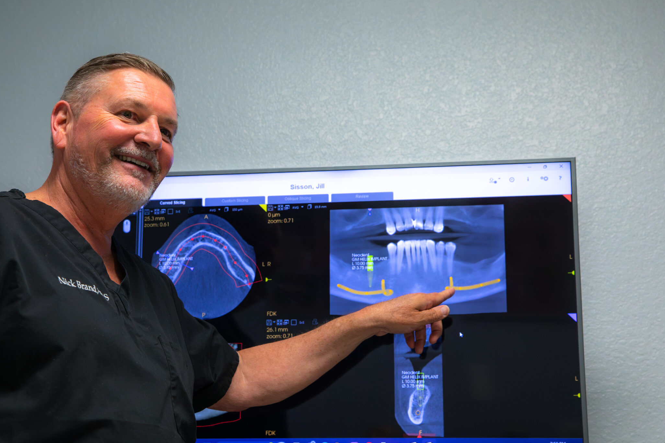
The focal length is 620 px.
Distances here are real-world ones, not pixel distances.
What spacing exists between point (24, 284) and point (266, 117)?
1.13 metres

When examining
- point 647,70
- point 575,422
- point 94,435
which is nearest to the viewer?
point 94,435

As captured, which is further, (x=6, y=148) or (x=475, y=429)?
(x=6, y=148)

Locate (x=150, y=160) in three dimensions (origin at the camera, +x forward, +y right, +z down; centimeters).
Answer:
(143, -43, -14)

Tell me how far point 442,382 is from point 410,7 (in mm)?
1192

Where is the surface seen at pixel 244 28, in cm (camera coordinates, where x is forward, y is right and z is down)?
(212, -30, -66)

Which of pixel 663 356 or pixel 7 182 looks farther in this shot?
pixel 7 182

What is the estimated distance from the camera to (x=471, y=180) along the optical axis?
1.71m

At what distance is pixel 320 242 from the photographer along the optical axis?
1740mm

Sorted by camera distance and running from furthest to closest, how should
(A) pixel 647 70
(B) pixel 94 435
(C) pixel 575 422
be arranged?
(A) pixel 647 70
(C) pixel 575 422
(B) pixel 94 435

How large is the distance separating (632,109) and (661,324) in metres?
0.63

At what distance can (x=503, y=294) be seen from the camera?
1.64 metres

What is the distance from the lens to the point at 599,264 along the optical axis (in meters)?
1.81

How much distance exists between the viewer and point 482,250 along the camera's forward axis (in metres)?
1.68

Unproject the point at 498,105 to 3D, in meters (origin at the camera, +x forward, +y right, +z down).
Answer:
(1.94, 0.51, -0.36)

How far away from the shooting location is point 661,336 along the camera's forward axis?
176 cm

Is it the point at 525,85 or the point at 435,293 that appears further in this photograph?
the point at 525,85

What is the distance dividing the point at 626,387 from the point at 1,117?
2201 millimetres

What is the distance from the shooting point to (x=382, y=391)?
164cm

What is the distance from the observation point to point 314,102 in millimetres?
2029

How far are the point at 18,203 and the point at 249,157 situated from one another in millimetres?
905

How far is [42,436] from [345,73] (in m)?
1.41

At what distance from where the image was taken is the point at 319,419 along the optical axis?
164 cm
